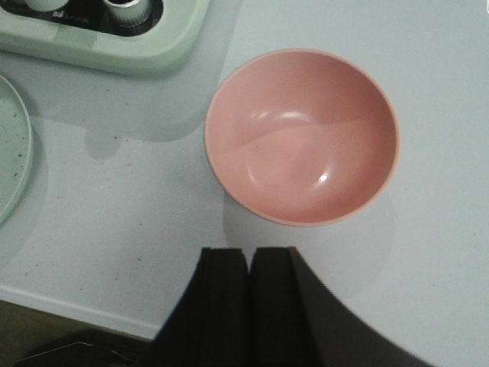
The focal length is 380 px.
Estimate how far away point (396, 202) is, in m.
0.30
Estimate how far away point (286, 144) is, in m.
0.30
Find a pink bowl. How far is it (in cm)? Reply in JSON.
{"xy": [301, 134], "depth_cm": 30.0}
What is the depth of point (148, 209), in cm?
30.5
